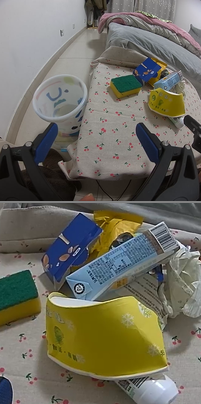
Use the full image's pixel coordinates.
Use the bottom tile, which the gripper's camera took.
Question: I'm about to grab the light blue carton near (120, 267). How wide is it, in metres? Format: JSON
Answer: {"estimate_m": 0.036}

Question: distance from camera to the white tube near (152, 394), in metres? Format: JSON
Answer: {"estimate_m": 0.180}

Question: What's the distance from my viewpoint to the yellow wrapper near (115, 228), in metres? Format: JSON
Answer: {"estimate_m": 0.296}

